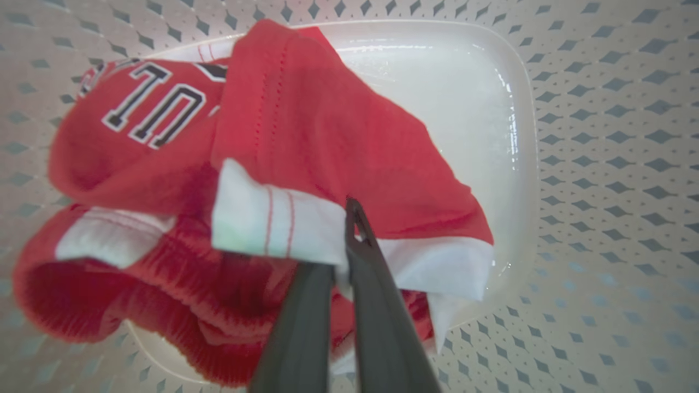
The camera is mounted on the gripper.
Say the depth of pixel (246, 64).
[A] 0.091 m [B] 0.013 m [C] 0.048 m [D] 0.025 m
[A] 0.091 m
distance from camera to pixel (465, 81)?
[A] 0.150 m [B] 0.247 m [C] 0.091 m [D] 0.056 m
[A] 0.150 m
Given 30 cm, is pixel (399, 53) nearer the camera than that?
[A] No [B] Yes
[B] Yes
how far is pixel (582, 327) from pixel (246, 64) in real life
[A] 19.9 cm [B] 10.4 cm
[A] 19.9 cm
